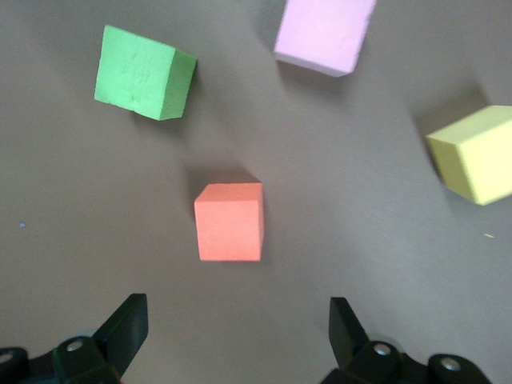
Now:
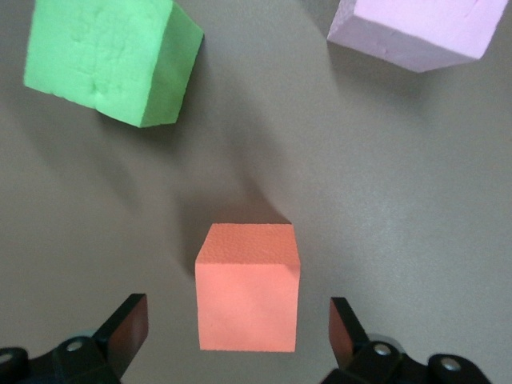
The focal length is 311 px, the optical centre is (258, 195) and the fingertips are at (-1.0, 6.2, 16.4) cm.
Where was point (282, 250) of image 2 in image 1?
[251, 195]
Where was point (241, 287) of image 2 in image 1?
[223, 217]
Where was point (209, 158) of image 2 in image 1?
[204, 140]
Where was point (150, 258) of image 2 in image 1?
[167, 209]
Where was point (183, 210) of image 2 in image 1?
[188, 175]
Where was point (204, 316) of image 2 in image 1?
[202, 237]
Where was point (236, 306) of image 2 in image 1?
[221, 230]
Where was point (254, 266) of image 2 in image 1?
[230, 202]
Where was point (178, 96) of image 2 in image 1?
[182, 100]
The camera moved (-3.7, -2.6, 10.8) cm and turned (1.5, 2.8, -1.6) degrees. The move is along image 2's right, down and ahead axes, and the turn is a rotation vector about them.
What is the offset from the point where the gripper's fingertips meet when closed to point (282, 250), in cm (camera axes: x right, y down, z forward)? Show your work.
Same point in image 1: (251, 195)
Lens distortion: small
With the camera's turn undone = (251, 195) rotated by (-1.5, -2.8, 1.6) degrees = (236, 203)
Parallax in y = 203 − 250 = -47 px
Pixels from centre = 203 − 195 = 8 px
Depth = (focal length × move down − pixels from centre × move ahead) / parallax = (311 × (-2.6) − 8 × 10.8) / (-47) = (-808.6 − 86.4) / (-47) = -895 / (-47) = 19.0 cm
Right of the camera = (x − centre x) × depth / focal length = (282 − 258) × 19.0 / 311 = 1.5 cm
Down from the camera = (y − centre y) × depth / focal length = (250 − 195) × 19.0 / 311 = 3.4 cm
Offset = (right, down, depth) − fingertips = (1.5, 3.4, 19.0) − (-1.0, 6.2, 16.4) = (2.5, -2.8, 2.6) cm
Between the fingers? no
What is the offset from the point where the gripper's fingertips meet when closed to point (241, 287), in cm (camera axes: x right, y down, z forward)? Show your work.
Same point in image 1: (223, 217)
Lens distortion: small
With the camera's turn undone = (223, 217) rotated by (-1.5, -2.8, 1.6) degrees = (207, 224)
Parallax in y = 224 − 287 = -63 px
Pixels from centre = 224 − 195 = 29 px
Depth = (focal length × move down − pixels from centre × move ahead) / parallax = (311 × (-2.6) − 29 × 10.8) / (-63) = (-808.6 − 313.2) / (-63) = -1121.8 / (-63) = 17.8 cm
Right of the camera = (x − centre x) × depth / focal length = (241 − 258) × 17.8 / 311 = -1.0 cm
Down from the camera = (y − centre y) × depth / focal length = (287 − 195) × 17.8 / 311 = 5.3 cm
Offset = (right, down, depth) − fingertips = (-1.0, 5.3, 17.8) − (-1.0, 6.2, 16.4) = (0.0, -0.9, 1.4) cm
Between the fingers? maybe
